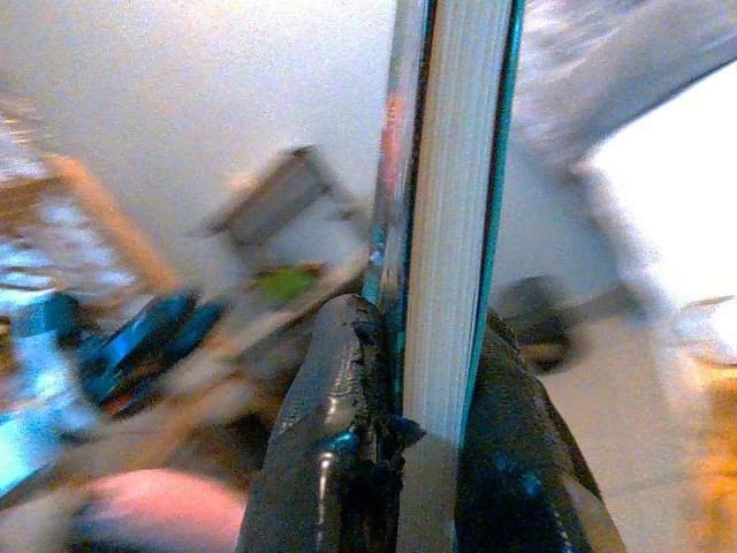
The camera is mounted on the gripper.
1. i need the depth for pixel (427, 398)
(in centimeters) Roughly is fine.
6 cm
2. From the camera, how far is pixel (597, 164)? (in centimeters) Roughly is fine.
102 cm
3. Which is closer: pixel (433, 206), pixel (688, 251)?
pixel (433, 206)
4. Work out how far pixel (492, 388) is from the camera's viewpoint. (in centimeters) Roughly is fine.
7 cm
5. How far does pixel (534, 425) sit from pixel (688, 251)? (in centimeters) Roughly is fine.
64 cm
